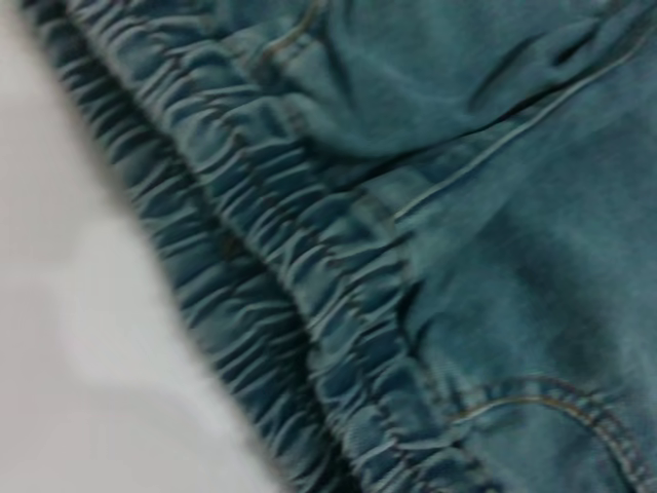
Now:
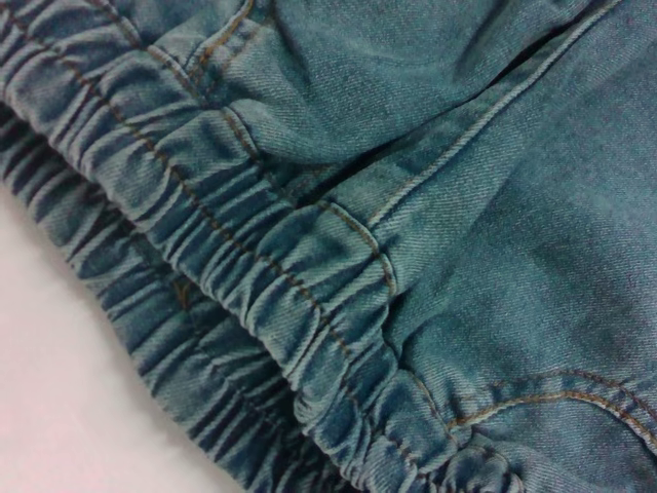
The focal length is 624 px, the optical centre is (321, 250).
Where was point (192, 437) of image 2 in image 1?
[217, 368]
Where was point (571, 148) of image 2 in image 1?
[556, 189]
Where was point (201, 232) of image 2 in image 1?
[250, 195]
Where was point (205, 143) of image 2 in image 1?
[262, 121]
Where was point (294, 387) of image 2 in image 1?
[313, 339]
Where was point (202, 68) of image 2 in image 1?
[265, 63]
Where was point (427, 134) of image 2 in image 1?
[444, 152]
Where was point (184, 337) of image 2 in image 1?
[223, 283]
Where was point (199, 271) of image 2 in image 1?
[247, 228]
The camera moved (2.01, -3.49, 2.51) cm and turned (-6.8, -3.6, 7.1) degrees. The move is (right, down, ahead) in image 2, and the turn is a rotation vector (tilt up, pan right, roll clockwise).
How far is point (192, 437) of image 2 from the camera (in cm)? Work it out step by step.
Match in image 1: (217, 368)
Lens distortion: small
Without the rotation = (217, 368) rotated by (6.8, 3.6, -7.1) degrees = (269, 301)
Parallax in y = 301 - 437 = -136 px
Pixels from centre = 301 - 250 = 51 px
Depth = (focal length * move down - pixels from centre * move ahead) / parallax = (624 * (-3.49) - 51 * 2.51) / (-136) = (-2177.76 - 128.01) / (-136) = -2305.77 / (-136) = 17.0 cm
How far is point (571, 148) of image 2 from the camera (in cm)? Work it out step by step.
Match in image 1: (556, 189)
Lens distortion: small
Without the rotation = (556, 189) rotated by (6.8, 3.6, -7.1) degrees = (593, 78)
Parallax in y = 78 - 148 = -70 px
Pixels from centre = 78 - 250 = -172 px
Depth = (focal length * move down - pixels from centre * move ahead) / parallax = (624 * (-3.49) - (-172) * 2.51) / (-70) = (-2177.76 - (-431.72)) / (-70) = -1746.04 / (-70) = 24.9 cm
